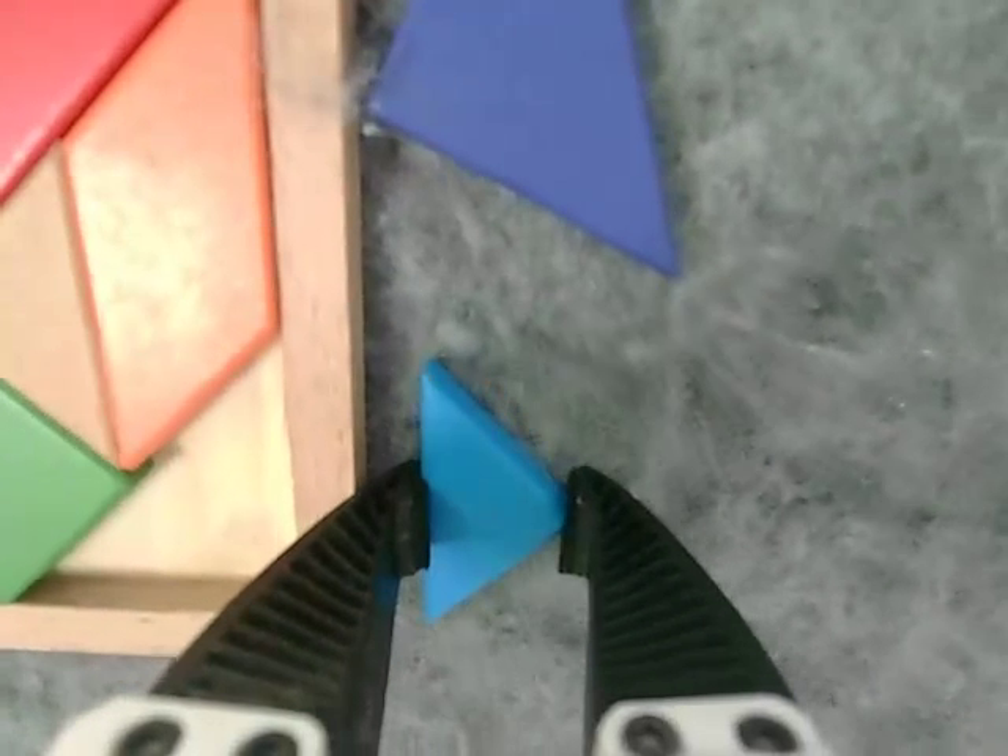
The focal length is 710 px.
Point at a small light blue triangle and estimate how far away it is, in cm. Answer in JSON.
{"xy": [474, 474], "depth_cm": 12.1}
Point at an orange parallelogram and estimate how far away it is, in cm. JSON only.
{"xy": [166, 237], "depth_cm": 10.5}
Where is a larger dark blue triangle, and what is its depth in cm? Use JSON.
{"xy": [528, 111], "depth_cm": 10.1}
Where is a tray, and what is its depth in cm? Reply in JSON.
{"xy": [312, 237], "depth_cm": 10.3}
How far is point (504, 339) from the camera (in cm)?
11.7
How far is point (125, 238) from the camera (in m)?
0.105
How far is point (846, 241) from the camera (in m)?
0.111
